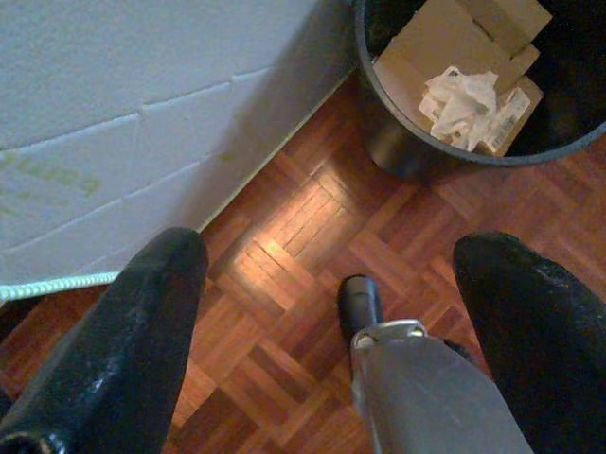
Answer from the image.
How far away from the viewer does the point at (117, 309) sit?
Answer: 64 mm.
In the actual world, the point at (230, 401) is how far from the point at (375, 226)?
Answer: 373 mm.
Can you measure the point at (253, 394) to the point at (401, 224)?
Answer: 372 mm.
